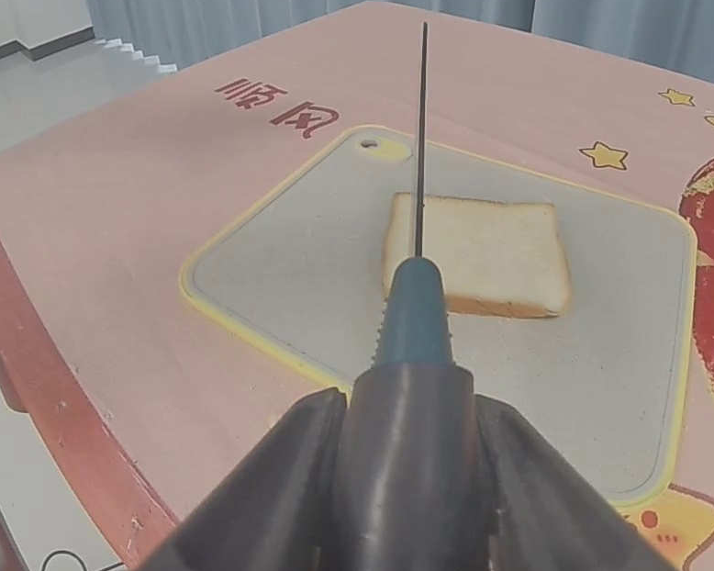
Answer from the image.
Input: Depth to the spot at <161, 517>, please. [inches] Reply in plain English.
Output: The camera's distance to the spot at <161, 517> comes out to 7.2in.
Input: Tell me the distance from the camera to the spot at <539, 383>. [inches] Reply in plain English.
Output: The photo places the spot at <539, 383> at a depth of 8.1in.
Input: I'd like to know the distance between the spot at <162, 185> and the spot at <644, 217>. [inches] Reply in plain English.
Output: The distance separating the spot at <162, 185> and the spot at <644, 217> is roughly 12.9in.
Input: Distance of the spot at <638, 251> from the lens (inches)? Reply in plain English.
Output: Along the camera's viewing axis, the spot at <638, 251> is 9.9in out.
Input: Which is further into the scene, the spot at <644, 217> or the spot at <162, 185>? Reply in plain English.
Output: As for the spot at <644, 217> and the spot at <162, 185>, the farther away is the spot at <162, 185>.
